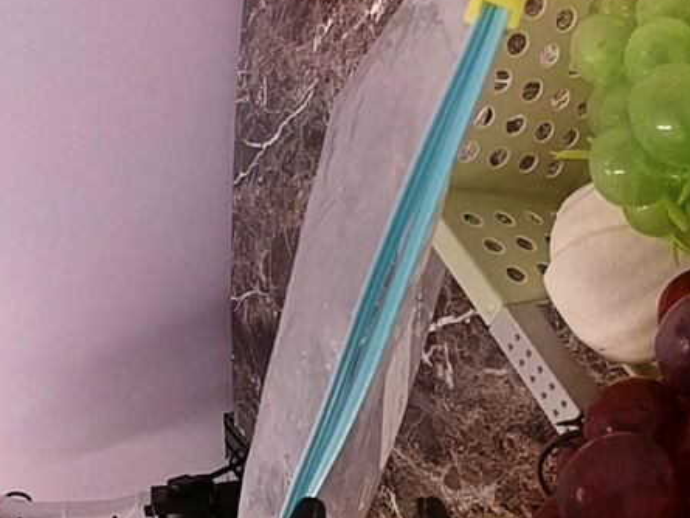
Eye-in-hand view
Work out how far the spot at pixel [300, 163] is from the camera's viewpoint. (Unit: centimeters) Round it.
51 centimeters
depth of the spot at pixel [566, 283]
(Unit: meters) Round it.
0.14 meters
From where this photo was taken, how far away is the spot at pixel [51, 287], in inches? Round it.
26 inches
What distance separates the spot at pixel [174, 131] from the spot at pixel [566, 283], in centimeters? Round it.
71 centimeters
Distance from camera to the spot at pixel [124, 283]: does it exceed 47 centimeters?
yes
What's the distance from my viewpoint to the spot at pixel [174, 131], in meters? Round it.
0.74 meters
